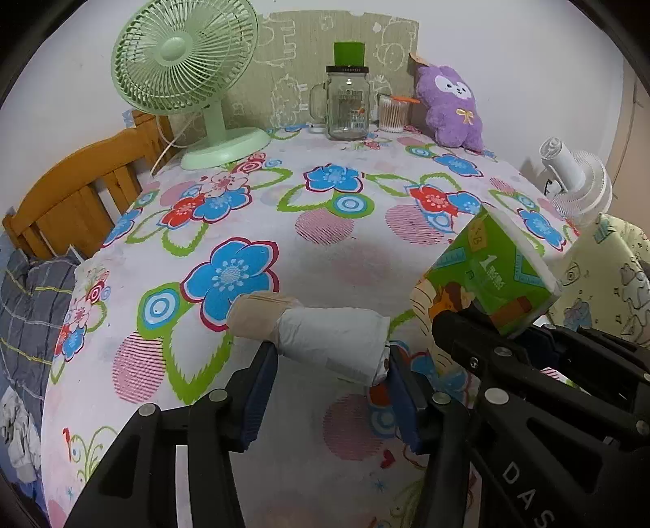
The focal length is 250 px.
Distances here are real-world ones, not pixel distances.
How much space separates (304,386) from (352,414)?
32mm

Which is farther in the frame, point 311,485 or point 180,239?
point 180,239

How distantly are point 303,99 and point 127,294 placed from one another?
1.627 feet

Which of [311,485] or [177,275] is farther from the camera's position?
[177,275]

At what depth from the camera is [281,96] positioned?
417mm

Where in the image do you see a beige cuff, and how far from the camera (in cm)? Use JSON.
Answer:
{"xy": [258, 317], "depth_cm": 12.2}

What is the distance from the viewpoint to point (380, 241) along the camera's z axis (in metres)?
0.21

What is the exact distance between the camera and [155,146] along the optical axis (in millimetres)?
392

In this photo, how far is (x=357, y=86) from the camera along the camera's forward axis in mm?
314

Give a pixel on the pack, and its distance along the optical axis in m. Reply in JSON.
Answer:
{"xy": [491, 272], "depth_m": 0.089}

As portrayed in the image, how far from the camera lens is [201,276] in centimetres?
19.0

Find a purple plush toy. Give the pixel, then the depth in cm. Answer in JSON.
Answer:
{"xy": [450, 106], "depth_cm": 35.2}

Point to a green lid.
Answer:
(349,54)

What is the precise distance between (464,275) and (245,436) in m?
0.11

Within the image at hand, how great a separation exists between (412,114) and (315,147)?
0.28m

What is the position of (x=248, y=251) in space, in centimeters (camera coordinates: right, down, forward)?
(-6.8, -2.8, 20.7)

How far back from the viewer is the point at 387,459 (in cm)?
10.6

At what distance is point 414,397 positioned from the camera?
0.07 m

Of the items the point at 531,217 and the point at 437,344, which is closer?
the point at 437,344

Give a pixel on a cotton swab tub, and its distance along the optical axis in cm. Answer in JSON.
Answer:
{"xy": [392, 113], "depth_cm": 40.5}

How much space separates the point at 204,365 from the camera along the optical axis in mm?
141

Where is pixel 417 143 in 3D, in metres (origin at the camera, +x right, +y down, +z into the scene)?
(0.168, -0.264, 0.394)

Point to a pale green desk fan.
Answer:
(187, 81)
